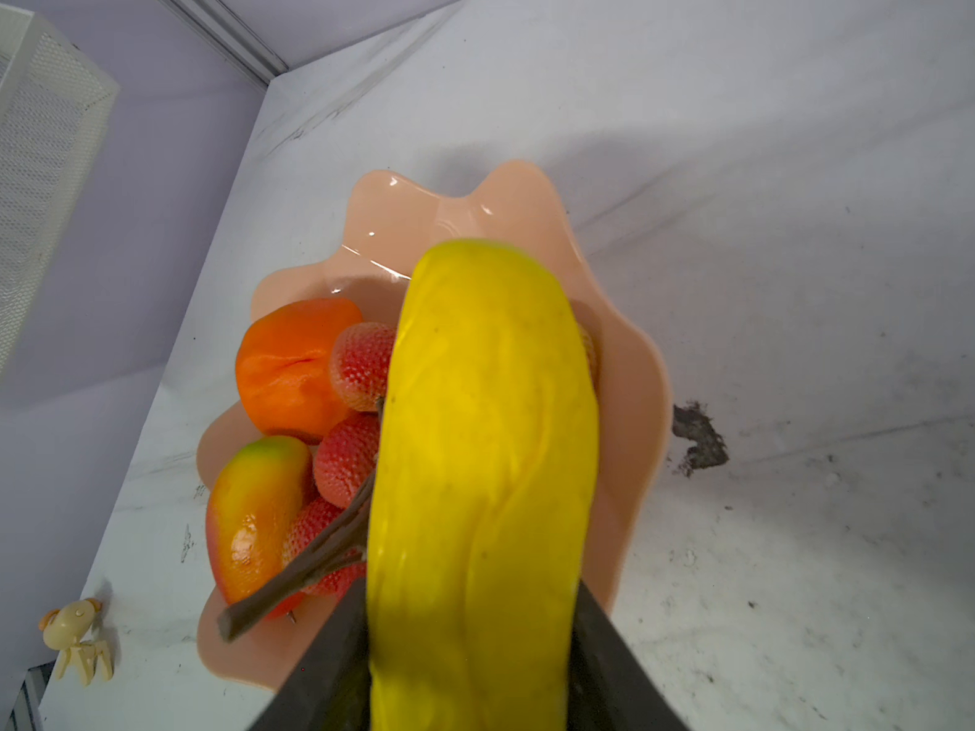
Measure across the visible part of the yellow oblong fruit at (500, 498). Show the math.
True size ≈ 3.7 cm
Opposite edges: (375, 484), (589, 509)
Size in pixels = √((589 − 375)² + (509 − 484)²) = 215 px
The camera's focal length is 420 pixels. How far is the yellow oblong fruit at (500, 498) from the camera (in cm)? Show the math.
Distance from the camera = focal length × true size ÷ size in pixels = 420 × 3.7 ÷ 215 = 7.2 cm
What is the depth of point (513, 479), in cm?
6.7
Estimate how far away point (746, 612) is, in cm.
14.7
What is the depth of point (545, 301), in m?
0.08
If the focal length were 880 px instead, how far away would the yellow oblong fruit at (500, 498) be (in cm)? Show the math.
Distance from the camera = focal length × true size ÷ size in pixels = 880 × 3.7 ÷ 215 = 15.1 cm
